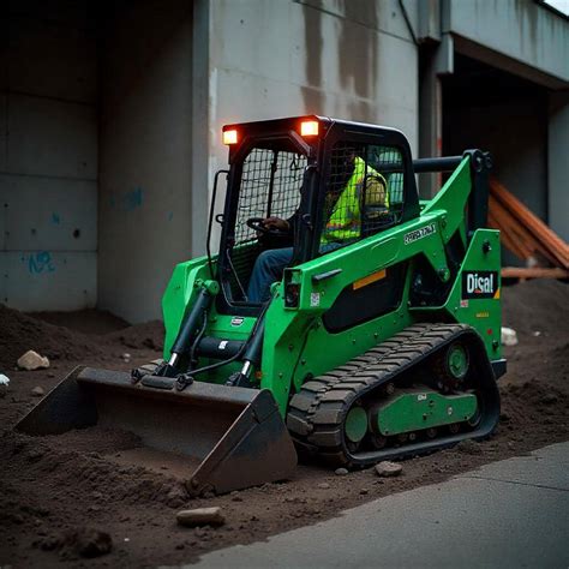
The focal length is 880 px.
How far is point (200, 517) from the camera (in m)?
4.531
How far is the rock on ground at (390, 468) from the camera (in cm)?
579.7
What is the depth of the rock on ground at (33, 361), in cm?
946.9
